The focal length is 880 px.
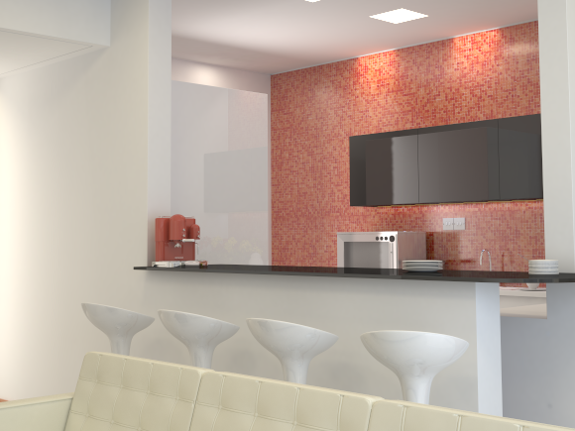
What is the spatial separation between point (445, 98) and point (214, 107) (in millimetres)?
2443

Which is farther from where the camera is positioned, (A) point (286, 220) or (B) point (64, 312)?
(A) point (286, 220)

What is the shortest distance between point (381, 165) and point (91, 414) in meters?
4.89

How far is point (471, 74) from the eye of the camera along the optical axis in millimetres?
7679

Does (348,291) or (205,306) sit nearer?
(348,291)

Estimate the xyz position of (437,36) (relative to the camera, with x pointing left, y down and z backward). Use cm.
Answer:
(-135, -161, -781)

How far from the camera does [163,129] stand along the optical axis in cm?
591

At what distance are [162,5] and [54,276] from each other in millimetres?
2241

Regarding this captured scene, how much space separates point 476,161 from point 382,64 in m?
1.69

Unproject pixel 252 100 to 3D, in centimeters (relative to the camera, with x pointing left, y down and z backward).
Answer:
(27, -89, -671)

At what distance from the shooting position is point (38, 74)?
6942mm

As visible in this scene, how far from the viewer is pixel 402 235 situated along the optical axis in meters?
7.71

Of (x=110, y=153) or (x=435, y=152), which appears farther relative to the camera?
(x=435, y=152)

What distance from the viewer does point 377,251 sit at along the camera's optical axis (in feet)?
25.7

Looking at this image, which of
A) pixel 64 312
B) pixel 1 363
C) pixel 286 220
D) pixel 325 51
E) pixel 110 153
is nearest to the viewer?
pixel 110 153

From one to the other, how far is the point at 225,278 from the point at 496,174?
113 inches

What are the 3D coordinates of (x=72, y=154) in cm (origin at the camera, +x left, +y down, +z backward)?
(160, -46, -652)

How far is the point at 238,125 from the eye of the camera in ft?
21.7

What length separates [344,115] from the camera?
877cm

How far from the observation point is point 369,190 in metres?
8.06

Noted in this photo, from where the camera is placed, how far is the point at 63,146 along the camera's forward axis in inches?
261

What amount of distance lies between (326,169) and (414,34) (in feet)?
5.96

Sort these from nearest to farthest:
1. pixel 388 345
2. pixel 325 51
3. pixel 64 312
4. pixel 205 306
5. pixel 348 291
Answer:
pixel 388 345, pixel 348 291, pixel 205 306, pixel 64 312, pixel 325 51
